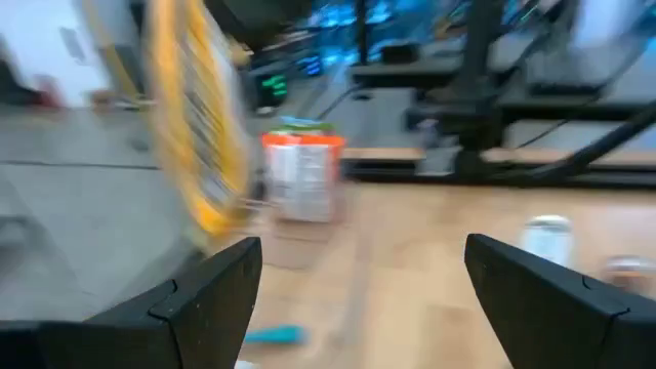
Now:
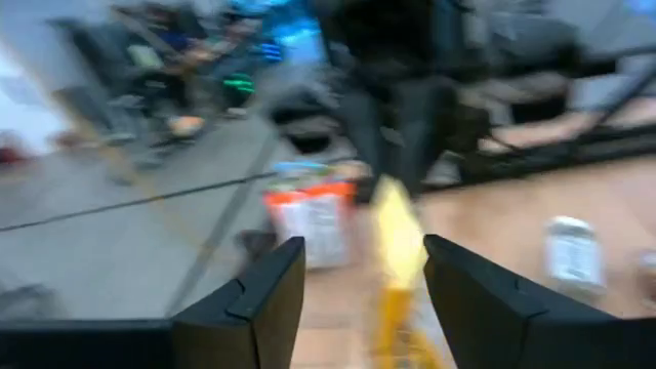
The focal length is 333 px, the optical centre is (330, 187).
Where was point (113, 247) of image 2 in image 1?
[111, 202]
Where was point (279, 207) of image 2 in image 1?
[272, 148]
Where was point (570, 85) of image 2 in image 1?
moved
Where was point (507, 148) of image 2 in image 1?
[505, 161]
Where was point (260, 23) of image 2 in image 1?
[310, 37]
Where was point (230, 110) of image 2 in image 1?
[261, 108]
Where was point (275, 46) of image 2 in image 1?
[317, 61]
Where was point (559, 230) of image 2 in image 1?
[531, 222]
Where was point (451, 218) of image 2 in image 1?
[434, 206]
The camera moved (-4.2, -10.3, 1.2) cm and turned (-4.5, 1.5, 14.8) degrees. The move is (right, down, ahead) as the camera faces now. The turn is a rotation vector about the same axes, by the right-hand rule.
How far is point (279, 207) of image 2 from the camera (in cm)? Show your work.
In image 1: (272, 148)
Lens distortion: small
Corrected for the turn = (272, 148) rotated by (4.5, -1.5, -14.8) degrees = (251, 139)
Disparity in y = 139 - 207 = -68 px
Pixels from centre = 139 - 187 = -48 px
Depth = (focal length · move down - pixels from centre · move ahead) / disparity = (333 · (-10.3) - (-48) · 1.2) / (-68) = (-3429.9 - (-57.6)) / (-68) = -3372.3 / (-68) = 49.6 cm
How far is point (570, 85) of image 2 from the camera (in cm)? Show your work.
In image 1: it moved, so can't triangulate
Depth by eye ≈ 16.9 cm
